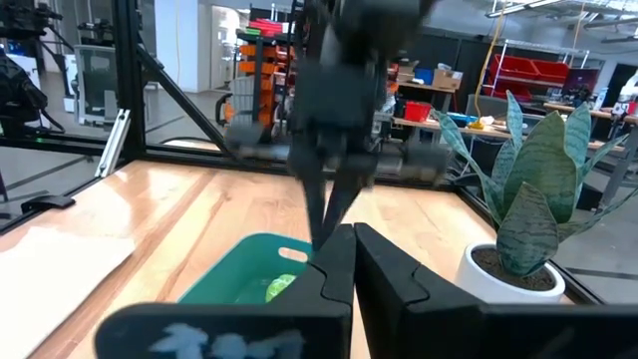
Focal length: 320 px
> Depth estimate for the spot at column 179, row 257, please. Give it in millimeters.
391 millimeters
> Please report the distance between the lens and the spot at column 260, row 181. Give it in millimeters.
656 millimeters
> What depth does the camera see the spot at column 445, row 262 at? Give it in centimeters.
44.6 centimeters
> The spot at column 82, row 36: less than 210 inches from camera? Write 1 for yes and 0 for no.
1
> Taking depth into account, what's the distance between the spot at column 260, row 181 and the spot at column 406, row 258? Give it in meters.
0.598 meters
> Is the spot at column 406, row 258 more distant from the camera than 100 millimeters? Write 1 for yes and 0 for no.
0
